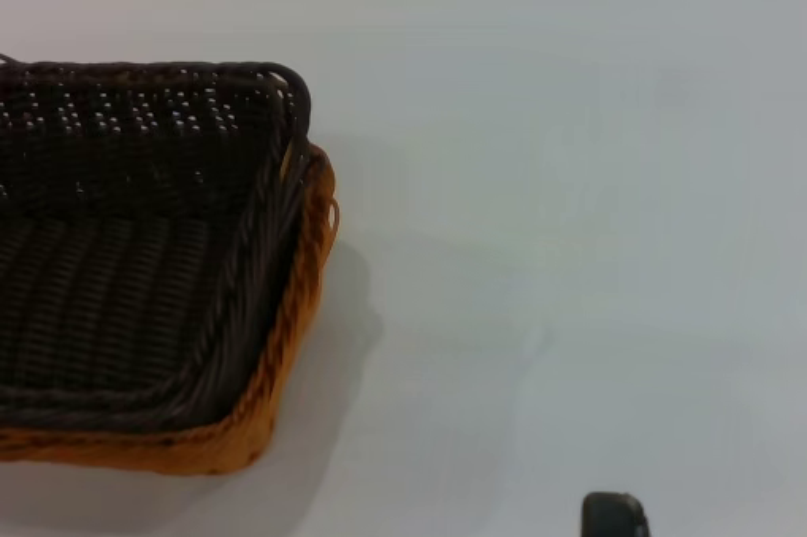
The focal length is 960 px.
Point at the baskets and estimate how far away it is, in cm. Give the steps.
Pixel: (145, 273)
Endpoints: (170, 64), (170, 474)
Apparent span = 474 - 64 = 410 px
Physical span ≈ 21.5 cm
Depth = focal length × physical span / apparent span = 960 × 21.5 / 410 = 50.3 cm
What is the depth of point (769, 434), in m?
0.51
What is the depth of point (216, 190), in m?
0.56
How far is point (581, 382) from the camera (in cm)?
52.9
